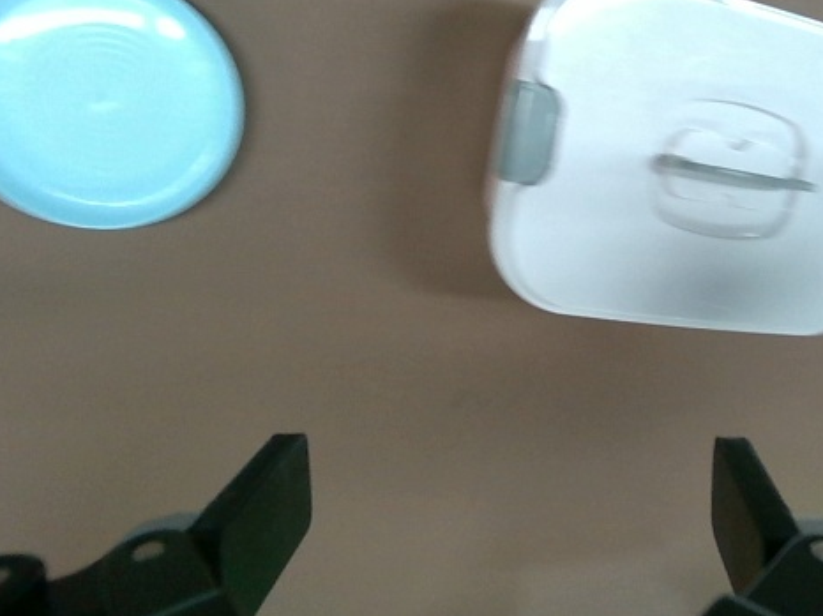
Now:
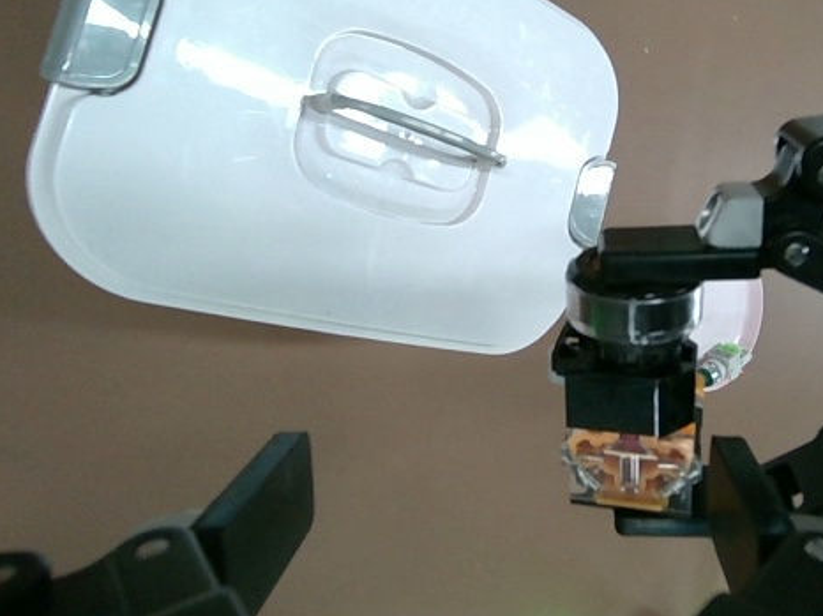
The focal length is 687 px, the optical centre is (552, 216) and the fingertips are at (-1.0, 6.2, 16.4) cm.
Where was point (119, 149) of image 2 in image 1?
[543, 217]
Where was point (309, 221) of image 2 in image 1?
[662, 248]
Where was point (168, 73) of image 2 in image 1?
[569, 161]
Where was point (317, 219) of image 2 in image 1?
[667, 246]
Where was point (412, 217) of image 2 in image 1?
[736, 235]
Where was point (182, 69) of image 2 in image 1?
[577, 157]
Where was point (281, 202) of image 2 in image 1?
[642, 237]
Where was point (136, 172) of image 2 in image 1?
[554, 230]
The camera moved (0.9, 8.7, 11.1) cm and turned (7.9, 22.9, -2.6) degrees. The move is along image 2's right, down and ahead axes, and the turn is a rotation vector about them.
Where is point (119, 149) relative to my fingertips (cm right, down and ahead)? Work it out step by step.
Same point in image 1: (543, 217)
Lens distortion: small
With the camera's turn undone = (543, 217) rotated by (-7.9, -22.9, 2.6) degrees = (247, 311)
Shift in y = 311 − 149 = 162 px
Pixels from centre = 311 − 216 = 95 px
Depth = (focal length × move down − pixels from centre × move ahead) / shift = (687 × 8.7 − 95 × 11.1) / 162 = (5976.9 − 1054.5) / 162 = 4922.4 / 162 = 30.4 cm
Right of the camera ≈ -19.4 cm
Down from the camera ≈ -3.0 cm
Offset = (right, down, depth) − fingertips = (-19.4, -3.0, 30.4) − (-1.0, 6.2, 16.4) = (-18.4, -9.2, 14.0) cm
Is that point where the fingertips would close? no
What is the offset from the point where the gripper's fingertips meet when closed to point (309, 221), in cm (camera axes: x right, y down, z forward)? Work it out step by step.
Same point in image 1: (662, 248)
Lens distortion: small
With the camera's turn undone = (662, 248) rotated by (-7.9, -22.9, 2.6) degrees = (378, 346)
Shift in y = 346 − 221 = 125 px
Pixels from centre = 346 − 216 = 130 px
Depth = (focal length × move down − pixels from centre × move ahead) / shift = (687 × 8.7 − 130 × 11.1) / 125 = (5976.9 − 1443) / 125 = 4533.9 / 125 = 36.3 cm
Right of the camera = (x − centre x) × depth / focal length = (309 − 552) × 36.3 / 687 = -12.8 cm
Down from the camera = (y − centre y) × depth / focal length = (221 − 216) × 36.3 / 687 = 0.3 cm
Offset = (right, down, depth) − fingertips = (-12.8, 0.3, 36.3) − (-1.0, 6.2, 16.4) = (-11.8, -5.9, 19.9) cm
Is that point where the fingertips would close? no
